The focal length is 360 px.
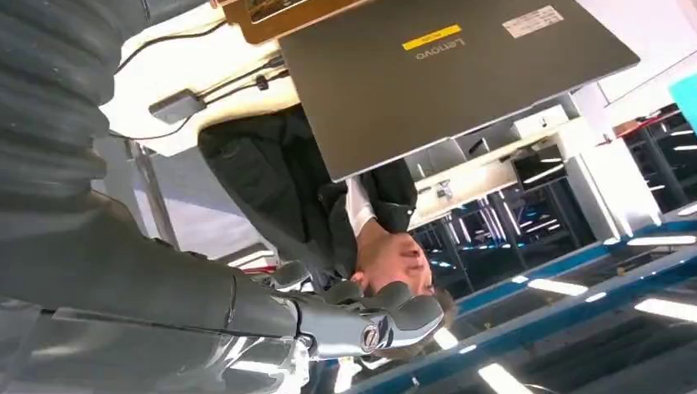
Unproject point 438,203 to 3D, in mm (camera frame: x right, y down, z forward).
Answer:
(854, 62, 3406)

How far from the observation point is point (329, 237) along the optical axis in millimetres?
681

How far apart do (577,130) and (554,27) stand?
9.995ft

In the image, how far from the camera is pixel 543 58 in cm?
40.4

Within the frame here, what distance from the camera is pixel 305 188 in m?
0.691

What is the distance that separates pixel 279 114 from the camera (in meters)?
0.707

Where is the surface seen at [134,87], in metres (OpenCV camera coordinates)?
(-0.292, -0.149, 0.491)

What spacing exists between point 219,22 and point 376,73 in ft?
0.664

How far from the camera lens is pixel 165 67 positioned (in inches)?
18.71

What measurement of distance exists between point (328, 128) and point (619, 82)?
551mm

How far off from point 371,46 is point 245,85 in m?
0.233

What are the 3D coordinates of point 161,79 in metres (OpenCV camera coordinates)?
(-0.258, -0.162, 0.496)

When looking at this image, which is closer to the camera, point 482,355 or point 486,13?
point 486,13

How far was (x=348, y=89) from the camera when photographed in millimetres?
430

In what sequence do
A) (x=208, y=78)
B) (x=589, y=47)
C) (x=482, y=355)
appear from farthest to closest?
(x=482, y=355) > (x=208, y=78) > (x=589, y=47)

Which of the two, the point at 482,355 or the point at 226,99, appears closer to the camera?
the point at 226,99

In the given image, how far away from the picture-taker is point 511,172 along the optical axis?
130.88 inches

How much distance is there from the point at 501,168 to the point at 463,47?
315.0cm

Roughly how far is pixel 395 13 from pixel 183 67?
296 millimetres

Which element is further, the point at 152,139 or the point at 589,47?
the point at 152,139

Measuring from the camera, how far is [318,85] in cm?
44.0

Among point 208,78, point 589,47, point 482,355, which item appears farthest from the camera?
point 482,355

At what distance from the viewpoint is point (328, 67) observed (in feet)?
1.479
